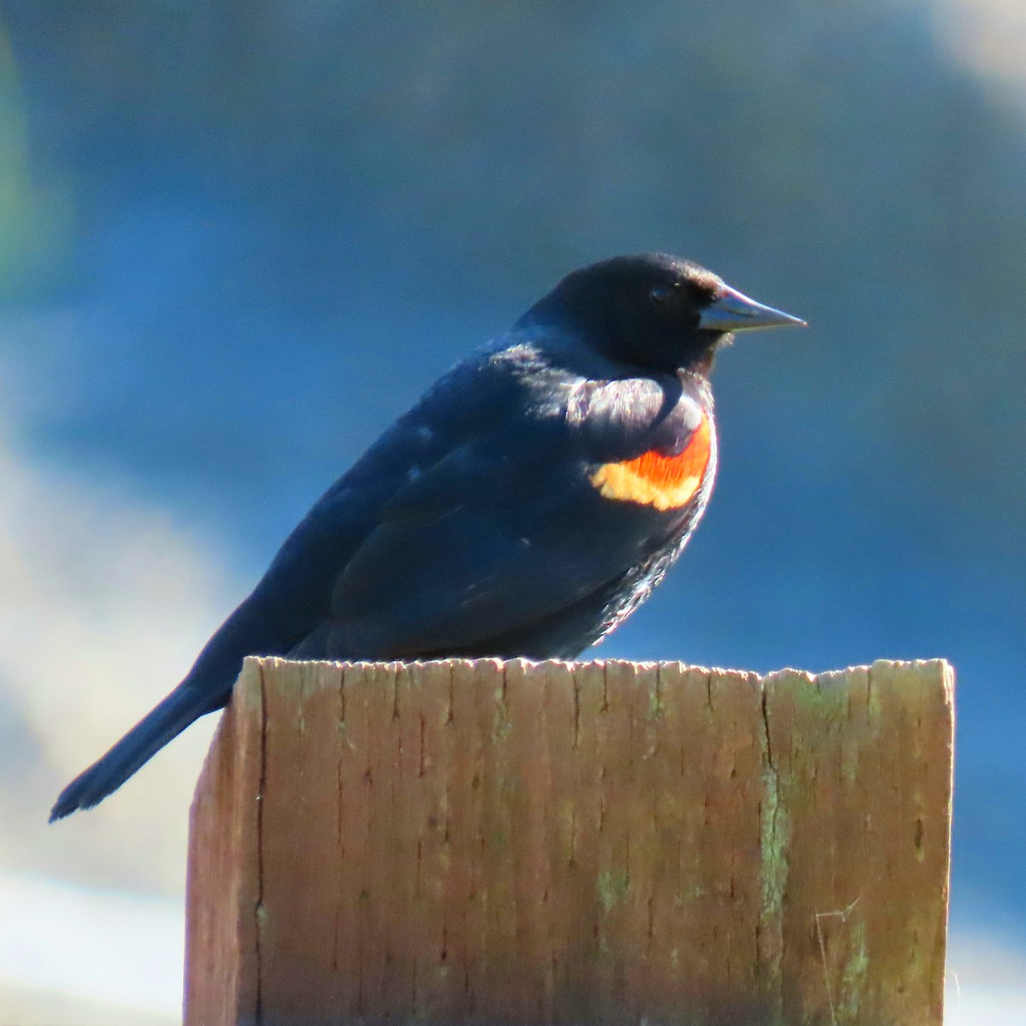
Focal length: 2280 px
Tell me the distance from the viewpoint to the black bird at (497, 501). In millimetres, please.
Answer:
501 mm
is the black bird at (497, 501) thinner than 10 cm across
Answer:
yes
